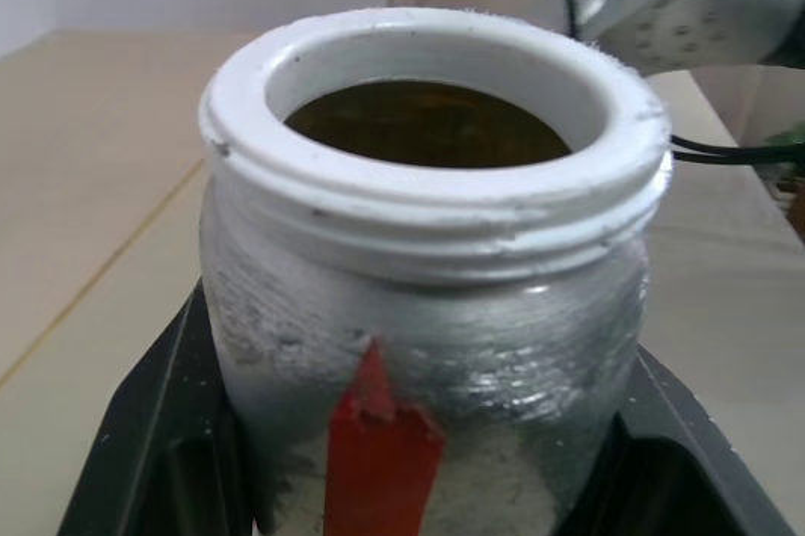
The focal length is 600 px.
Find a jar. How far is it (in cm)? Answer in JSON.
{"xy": [505, 358], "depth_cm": 5.3}
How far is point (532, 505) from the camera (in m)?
0.060
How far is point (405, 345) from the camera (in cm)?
5.3
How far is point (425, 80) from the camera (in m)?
0.068
